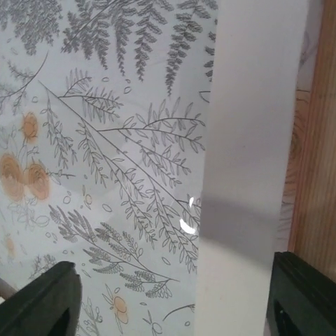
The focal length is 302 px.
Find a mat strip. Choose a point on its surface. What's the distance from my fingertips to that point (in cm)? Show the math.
Where the fingertips would meet: pixel (171, 277), depth ≈ 9.5 cm
Mat strip: pixel (249, 140), depth ≈ 9.9 cm
Forward = object depth − fingertip depth = 9.9 − 9.5 = 0.4 cm
Right of the fingertips ≈ 2.6 cm
Down from the fingertips ≈ -4.4 cm
Straight-line distance = √(forward² + right² + down²) = √(0.4² + 2.6² + (-4.4)²) = 5.1 cm
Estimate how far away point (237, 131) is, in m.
0.10
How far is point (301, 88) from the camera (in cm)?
10.2
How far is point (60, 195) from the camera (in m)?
0.20
